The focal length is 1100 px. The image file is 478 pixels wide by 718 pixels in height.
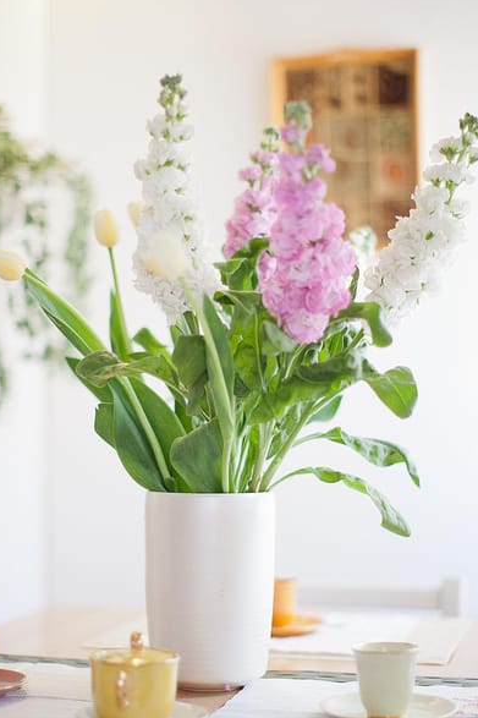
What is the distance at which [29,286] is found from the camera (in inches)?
44.9

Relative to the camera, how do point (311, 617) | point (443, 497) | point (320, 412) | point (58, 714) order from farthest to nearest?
point (443, 497) > point (311, 617) > point (320, 412) > point (58, 714)

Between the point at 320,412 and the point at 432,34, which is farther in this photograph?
the point at 432,34

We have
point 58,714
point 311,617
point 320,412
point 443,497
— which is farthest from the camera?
point 443,497

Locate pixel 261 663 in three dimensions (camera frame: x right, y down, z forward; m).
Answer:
(0.02, 0.31, 1.10)

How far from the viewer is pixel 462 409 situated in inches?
103

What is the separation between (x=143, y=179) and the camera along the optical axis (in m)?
1.06

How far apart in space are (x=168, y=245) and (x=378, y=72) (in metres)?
1.91

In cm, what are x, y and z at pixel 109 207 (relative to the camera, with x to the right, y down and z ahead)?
(-34, -40, 289)

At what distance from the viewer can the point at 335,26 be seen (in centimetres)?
273

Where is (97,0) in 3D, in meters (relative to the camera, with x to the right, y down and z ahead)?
(-0.37, -0.94, 2.90)

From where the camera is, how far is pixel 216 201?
2.80 meters

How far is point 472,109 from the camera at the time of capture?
2637mm

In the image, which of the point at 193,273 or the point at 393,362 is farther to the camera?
the point at 393,362

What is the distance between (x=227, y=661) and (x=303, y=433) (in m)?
1.38

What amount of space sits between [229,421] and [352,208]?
171 cm

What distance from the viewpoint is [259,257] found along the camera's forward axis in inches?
42.0

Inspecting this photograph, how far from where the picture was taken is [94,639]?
1.39 m

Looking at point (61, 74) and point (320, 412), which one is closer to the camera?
point (320, 412)

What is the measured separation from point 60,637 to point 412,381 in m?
0.61

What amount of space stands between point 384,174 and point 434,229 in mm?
1666

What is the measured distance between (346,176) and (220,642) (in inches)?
70.8

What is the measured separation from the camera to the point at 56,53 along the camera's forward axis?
2.93 meters
